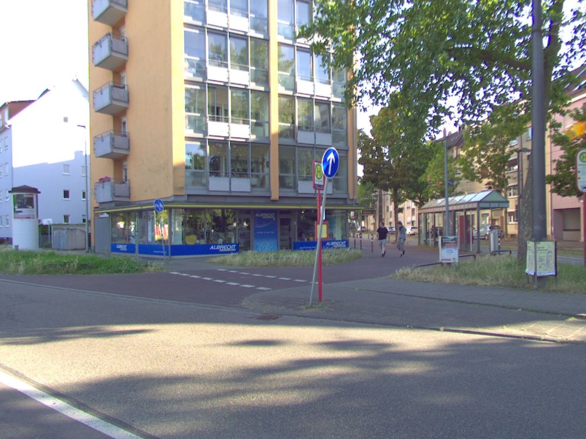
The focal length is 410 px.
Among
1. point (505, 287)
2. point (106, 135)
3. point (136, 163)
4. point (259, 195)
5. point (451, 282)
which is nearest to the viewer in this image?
point (505, 287)

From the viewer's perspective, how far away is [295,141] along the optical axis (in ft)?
75.4

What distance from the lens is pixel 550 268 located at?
1055cm

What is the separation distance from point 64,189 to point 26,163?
4448 millimetres

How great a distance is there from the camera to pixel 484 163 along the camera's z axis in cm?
5043

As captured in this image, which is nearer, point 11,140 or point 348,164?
point 348,164

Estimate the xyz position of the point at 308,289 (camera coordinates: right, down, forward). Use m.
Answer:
(0.42, 1.85, 11.11)

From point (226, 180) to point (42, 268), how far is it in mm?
9127

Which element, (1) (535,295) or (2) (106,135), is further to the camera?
(2) (106,135)

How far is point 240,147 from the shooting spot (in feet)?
75.0

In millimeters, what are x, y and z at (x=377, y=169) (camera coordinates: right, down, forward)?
(6524, -3736, 31715)

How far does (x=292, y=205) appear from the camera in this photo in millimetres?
22589

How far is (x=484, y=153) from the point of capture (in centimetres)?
5060

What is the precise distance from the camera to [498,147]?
40657 mm

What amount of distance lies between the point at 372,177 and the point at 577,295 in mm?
22816

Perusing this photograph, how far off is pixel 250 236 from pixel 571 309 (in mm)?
20567

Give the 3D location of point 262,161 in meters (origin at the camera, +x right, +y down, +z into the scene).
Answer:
(-1.69, -3.20, 23.28)

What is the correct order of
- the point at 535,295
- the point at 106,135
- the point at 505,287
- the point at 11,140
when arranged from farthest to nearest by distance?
1. the point at 11,140
2. the point at 106,135
3. the point at 505,287
4. the point at 535,295

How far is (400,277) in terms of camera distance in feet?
42.6

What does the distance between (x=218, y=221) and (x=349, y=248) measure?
10.7 metres

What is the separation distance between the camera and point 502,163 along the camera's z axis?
4131 cm

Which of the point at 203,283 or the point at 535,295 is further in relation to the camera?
the point at 203,283

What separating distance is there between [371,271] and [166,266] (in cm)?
891
